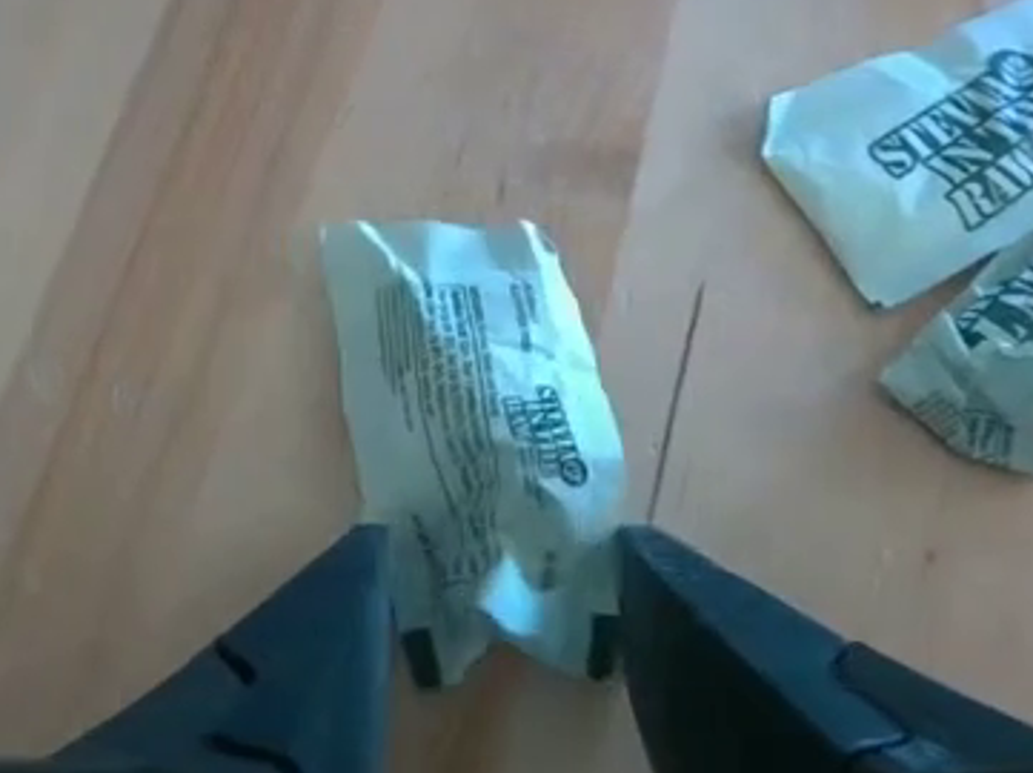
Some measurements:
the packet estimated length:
2 inches
